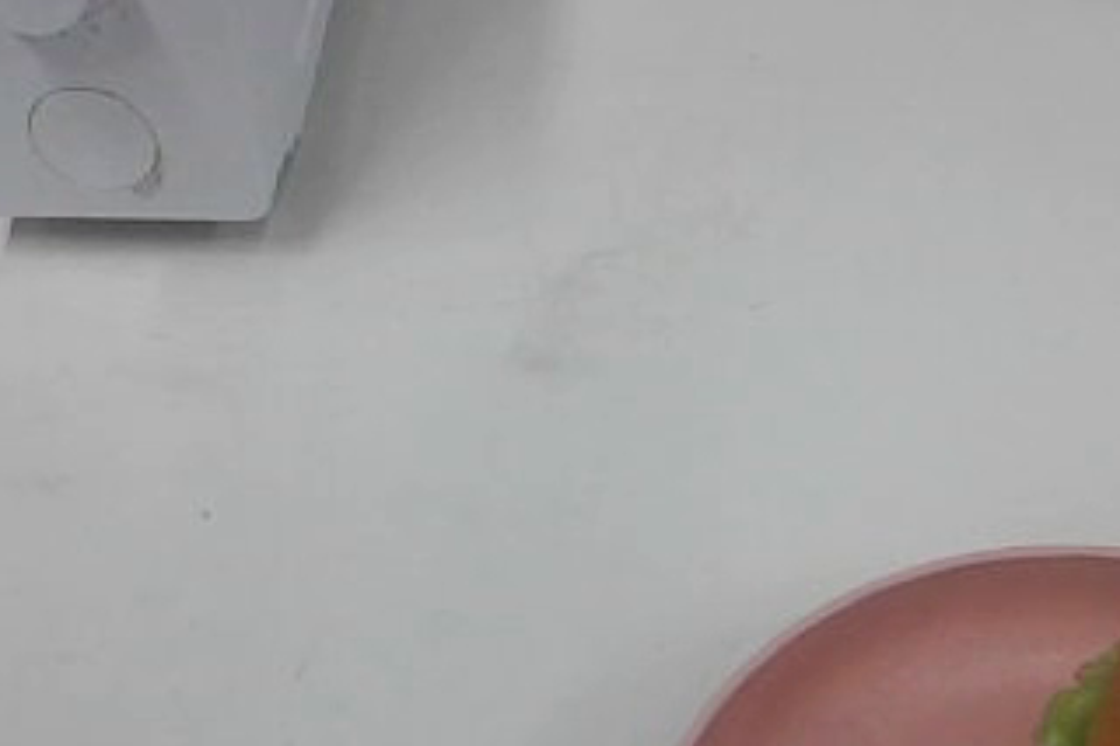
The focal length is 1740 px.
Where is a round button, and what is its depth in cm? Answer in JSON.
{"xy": [96, 138], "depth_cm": 49.7}
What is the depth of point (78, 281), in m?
0.526
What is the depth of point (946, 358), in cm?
49.6
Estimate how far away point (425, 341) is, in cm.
50.5
